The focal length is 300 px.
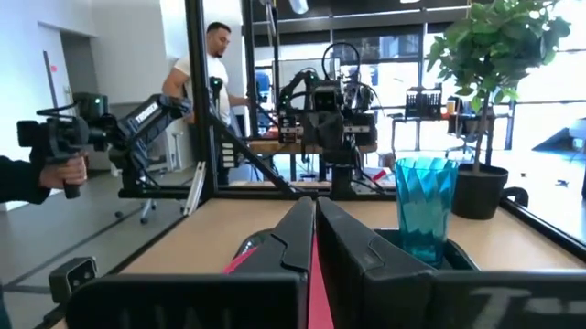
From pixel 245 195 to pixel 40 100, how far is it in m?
4.534

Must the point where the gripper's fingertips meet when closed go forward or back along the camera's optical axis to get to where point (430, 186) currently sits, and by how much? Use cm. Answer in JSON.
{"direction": "forward", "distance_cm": 31.2}

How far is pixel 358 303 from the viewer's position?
6.1 centimetres

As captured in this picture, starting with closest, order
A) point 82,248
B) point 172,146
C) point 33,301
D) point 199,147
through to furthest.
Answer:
point 199,147 < point 33,301 < point 82,248 < point 172,146

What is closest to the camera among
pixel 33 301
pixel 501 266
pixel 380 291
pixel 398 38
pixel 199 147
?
pixel 380 291

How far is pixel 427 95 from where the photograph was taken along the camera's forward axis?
4.544m

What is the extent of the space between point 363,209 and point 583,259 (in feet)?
1.286

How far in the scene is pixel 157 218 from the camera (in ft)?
10.932

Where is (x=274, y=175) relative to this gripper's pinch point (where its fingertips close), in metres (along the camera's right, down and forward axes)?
(-0.059, 0.011, 0.710)

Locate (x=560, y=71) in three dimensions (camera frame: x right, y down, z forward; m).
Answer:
(4.118, -1.435, 4.484)

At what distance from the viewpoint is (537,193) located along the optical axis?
365.4 cm

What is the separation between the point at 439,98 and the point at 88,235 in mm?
4902

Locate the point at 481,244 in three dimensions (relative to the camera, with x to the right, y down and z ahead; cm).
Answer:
(34.5, 14.4, 53.4)

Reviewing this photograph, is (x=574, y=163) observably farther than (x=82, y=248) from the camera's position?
Yes

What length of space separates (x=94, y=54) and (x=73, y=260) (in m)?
5.170

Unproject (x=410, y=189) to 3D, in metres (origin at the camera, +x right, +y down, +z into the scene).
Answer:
(0.175, 0.036, 0.435)

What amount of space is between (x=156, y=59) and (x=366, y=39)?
10.572ft

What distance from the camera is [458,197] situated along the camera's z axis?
25.66 inches

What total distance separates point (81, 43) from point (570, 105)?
7600mm

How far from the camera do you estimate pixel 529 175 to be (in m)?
4.109

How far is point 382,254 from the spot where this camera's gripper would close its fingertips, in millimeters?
46

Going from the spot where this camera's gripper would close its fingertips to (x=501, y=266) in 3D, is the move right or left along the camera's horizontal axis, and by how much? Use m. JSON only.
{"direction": "right", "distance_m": 0.318}

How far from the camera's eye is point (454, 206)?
66.9 centimetres

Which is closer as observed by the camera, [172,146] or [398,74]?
[172,146]

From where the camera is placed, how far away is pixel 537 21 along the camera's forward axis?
1.639ft

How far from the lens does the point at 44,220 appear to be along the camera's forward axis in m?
3.394

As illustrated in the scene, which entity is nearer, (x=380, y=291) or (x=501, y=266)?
(x=380, y=291)
